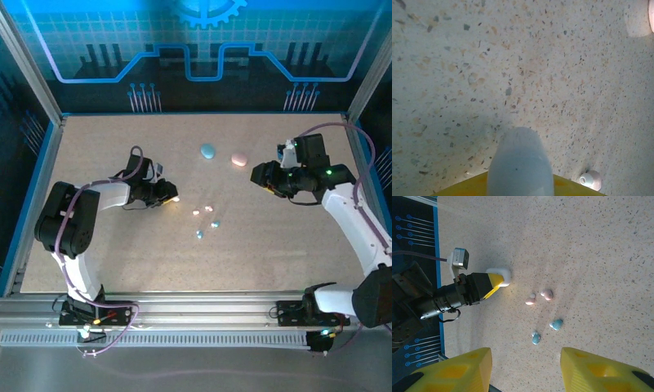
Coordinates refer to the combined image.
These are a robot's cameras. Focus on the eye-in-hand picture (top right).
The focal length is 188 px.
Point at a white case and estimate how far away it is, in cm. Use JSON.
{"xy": [520, 178], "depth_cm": 5.1}
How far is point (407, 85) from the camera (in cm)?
7.3
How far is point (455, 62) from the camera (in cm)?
8.4
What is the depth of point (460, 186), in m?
0.07
